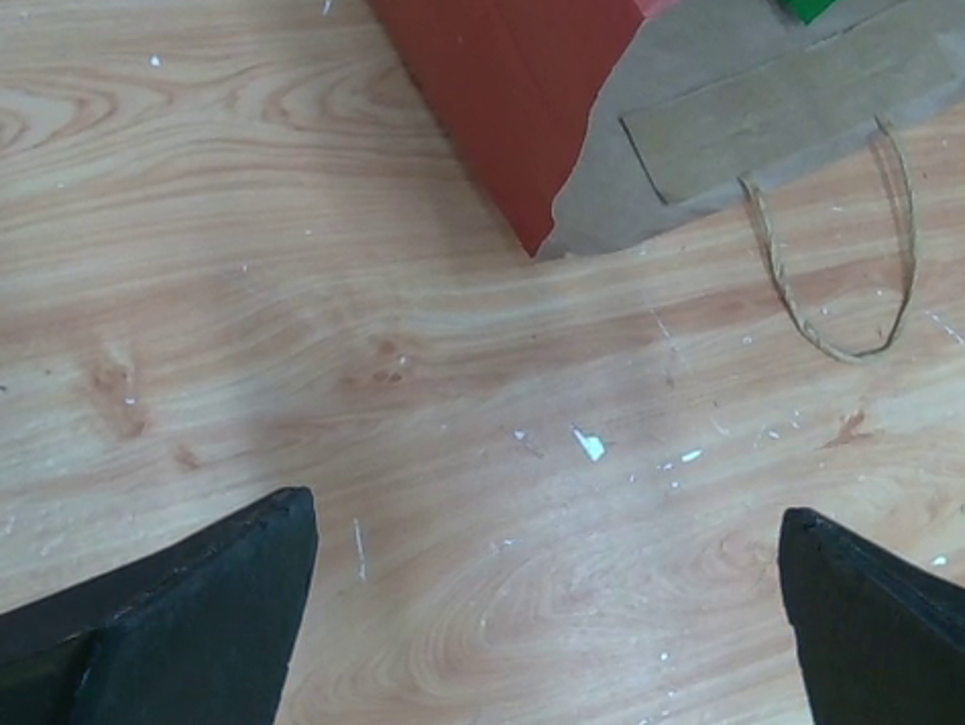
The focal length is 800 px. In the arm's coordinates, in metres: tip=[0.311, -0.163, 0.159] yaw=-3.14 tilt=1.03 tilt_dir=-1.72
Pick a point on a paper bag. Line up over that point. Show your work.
Paper bag: at (609, 72)
Where the gripper would land: (448, 517)
Gap right in the picture ≈ 0.012 m
Gap up in the picture ≈ 0.092 m
Picture right, in the arm's axes = (cos(yaw), sin(yaw)) = (cos(-3.14), sin(-3.14)) = (-1.000, -0.002)
Picture up, in the arm's axes = (-sin(yaw), cos(yaw)) = (0.002, -1.000)
Move = gap right × picture right + gap up × picture up = 0.012 × (-1.000, -0.002) + 0.092 × (0.002, -1.000) = (-0.012, -0.092) m
Goal = tip + move = (0.311, -0.163) + (-0.012, -0.092) = (0.299, -0.255) m
Distance to move = √((-0.012)² + (-0.092)²) = 0.093 m
Already lined up (within 0.02 m)? 0.093 ≥ 0.02, so no
